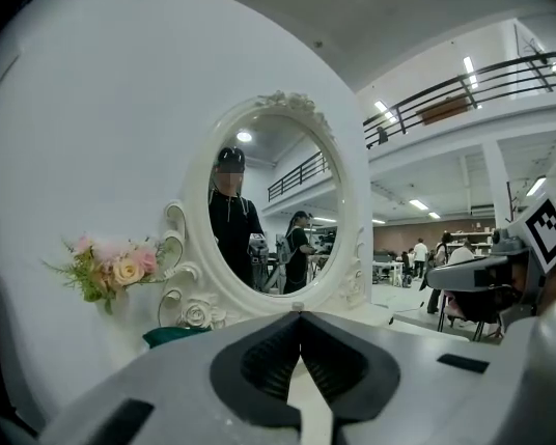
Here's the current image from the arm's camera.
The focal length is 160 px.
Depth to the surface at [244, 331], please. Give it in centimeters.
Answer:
7.2cm
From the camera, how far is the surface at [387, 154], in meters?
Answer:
2.365m
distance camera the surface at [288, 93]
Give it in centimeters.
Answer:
45.4cm
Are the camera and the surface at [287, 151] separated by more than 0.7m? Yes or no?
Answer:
No
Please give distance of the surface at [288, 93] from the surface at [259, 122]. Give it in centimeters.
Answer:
15.7cm
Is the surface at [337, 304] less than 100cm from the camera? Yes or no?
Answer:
Yes
